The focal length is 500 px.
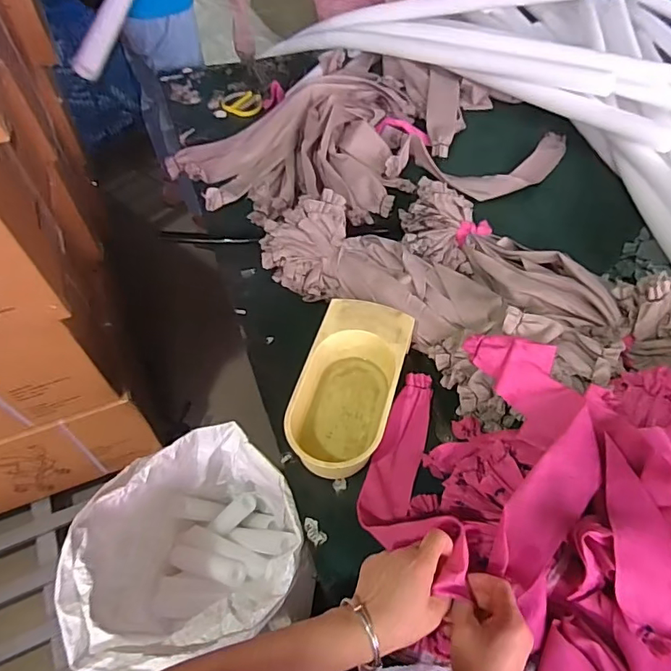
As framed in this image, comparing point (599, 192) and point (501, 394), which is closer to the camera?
point (501, 394)

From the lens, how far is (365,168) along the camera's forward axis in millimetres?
1072

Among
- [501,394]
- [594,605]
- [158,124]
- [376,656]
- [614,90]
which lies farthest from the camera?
[158,124]

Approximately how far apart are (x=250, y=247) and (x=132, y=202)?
1.102 meters

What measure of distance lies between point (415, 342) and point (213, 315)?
3.076ft

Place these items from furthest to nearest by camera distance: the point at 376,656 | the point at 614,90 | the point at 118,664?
the point at 614,90 → the point at 118,664 → the point at 376,656

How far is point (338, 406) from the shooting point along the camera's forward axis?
0.798 meters

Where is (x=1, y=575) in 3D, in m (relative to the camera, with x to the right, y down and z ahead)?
(-0.810, 0.587, 1.233)

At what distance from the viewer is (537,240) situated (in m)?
1.036

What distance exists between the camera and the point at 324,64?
1.297 m

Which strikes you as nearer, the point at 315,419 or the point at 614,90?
the point at 315,419

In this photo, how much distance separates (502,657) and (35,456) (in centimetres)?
102.4

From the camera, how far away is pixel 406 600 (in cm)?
43.4

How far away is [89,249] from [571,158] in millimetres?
1104

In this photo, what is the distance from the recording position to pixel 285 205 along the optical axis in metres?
1.002

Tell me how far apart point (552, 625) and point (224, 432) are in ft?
1.735

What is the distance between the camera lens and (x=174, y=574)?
955mm

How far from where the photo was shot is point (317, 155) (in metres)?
1.095

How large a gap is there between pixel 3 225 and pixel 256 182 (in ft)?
1.570

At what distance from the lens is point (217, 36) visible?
217.5 cm

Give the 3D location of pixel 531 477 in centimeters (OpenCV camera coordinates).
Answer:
(24.6, 17.7, 59.7)

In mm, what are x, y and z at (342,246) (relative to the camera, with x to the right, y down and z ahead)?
(16, -156, 908)

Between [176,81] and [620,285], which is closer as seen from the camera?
[620,285]
